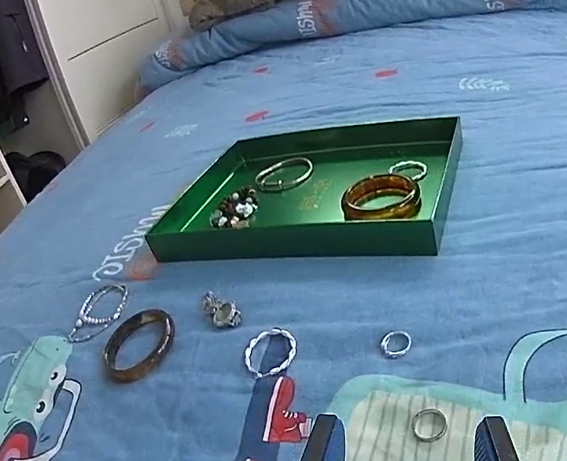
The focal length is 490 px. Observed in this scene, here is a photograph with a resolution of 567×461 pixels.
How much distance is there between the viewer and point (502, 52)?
850 millimetres

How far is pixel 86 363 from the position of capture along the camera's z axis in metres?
0.423

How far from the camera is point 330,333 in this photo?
0.337 metres

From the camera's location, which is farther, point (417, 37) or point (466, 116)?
point (417, 37)

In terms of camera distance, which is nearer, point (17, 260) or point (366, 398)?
point (366, 398)

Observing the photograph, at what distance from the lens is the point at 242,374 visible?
337mm

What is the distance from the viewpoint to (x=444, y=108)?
65.1 centimetres

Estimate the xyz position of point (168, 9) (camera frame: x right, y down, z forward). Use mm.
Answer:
(-595, -1047, 2105)

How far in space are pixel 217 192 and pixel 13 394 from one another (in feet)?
1.117

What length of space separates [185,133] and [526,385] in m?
0.804

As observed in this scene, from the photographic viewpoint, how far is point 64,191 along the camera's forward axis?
96.1cm

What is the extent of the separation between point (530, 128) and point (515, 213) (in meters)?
0.198

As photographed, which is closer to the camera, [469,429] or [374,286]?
[469,429]

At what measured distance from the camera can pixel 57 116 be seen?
169.2 cm

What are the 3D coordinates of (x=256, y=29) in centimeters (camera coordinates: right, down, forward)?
(-11.3, -63.4, 145.1)

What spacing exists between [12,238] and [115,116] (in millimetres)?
1099

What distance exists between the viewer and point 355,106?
2.444ft

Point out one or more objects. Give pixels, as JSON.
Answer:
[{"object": "plain ring", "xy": [428, 424]}]
